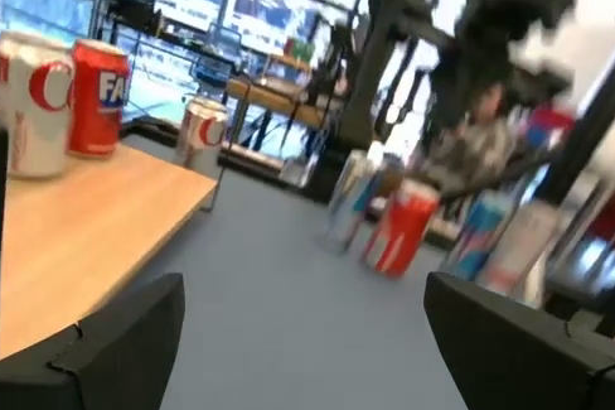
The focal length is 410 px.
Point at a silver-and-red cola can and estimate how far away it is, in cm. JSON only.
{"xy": [203, 129], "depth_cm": 57.3}
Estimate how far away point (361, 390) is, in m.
0.348
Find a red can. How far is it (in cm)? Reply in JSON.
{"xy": [100, 58], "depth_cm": 40.8}
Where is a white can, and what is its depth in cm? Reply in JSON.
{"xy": [32, 62], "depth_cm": 33.2}
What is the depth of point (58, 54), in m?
0.355
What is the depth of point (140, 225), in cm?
39.2
